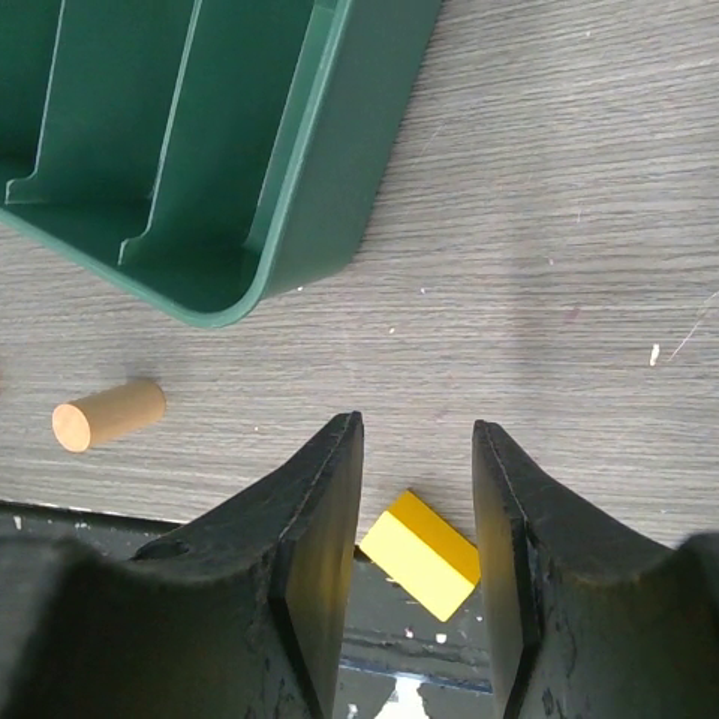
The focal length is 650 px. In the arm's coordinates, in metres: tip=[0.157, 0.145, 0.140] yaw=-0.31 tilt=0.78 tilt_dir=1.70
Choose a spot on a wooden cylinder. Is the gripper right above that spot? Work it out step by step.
Wooden cylinder: at (98, 418)
Going straight down, the gripper lands at: (541, 347)
Error right in the image ≈ -0.199 m
Error up in the image ≈ -0.040 m
Image right, in the arm's axes = (cos(yaw), sin(yaw)) = (cos(-0.31), sin(-0.31)) = (0.952, -0.305)
Image up, in the arm's axes = (-sin(yaw), cos(yaw)) = (0.305, 0.952)
Move = error right × image right + error up × image up = -0.199 × (0.952, -0.305) + (-0.040) × (0.305, 0.952) = (-0.202, 0.023) m
Target = tip + move = (0.157, 0.145) + (-0.202, 0.023) = (-0.045, 0.168) m
Distance to move = √((-0.202)² + 0.023²) = 0.203 m
Lined up (within 0.02 m)? 0.203 ≥ 0.02, so no
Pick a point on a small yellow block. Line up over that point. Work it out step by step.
Small yellow block: at (420, 550)
Going straight down, the gripper lands at: (541, 347)
Error right in the image ≈ -0.044 m
Error up in the image ≈ -0.089 m
Image right, in the arm's axes = (cos(yaw), sin(yaw)) = (cos(-0.31), sin(-0.31)) = (0.952, -0.305)
Image up, in the arm's axes = (-sin(yaw), cos(yaw)) = (0.305, 0.952)
Move = error right × image right + error up × image up = -0.044 × (0.952, -0.305) + (-0.089) × (0.305, 0.952) = (-0.069, -0.071) m
Target = tip + move = (0.157, 0.145) + (-0.069, -0.071) = (0.088, 0.074) m
Distance to move = √((-0.069)² + (-0.071)²) = 0.099 m
Lined up already (within 0.02 m)? 0.099 ≥ 0.02, so no
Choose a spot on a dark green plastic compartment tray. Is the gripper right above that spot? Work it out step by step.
Dark green plastic compartment tray: at (186, 78)
Going straight down, the gripper lands at: (541, 347)
Error right in the image ≈ -0.118 m
Error up in the image ≈ 0.102 m
Image right, in the arm's axes = (cos(yaw), sin(yaw)) = (cos(-0.31), sin(-0.31)) = (0.952, -0.305)
Image up, in the arm's axes = (-sin(yaw), cos(yaw)) = (0.305, 0.952)
Move = error right × image right + error up × image up = -0.118 × (0.952, -0.305) + 0.102 × (0.305, 0.952) = (-0.081, 0.133) m
Target = tip + move = (0.157, 0.145) + (-0.081, 0.133) = (0.076, 0.278) m
Distance to move = √((-0.081)² + 0.133²) = 0.156 m
Lined up (within 0.02 m)? 0.156 ≥ 0.02, so no
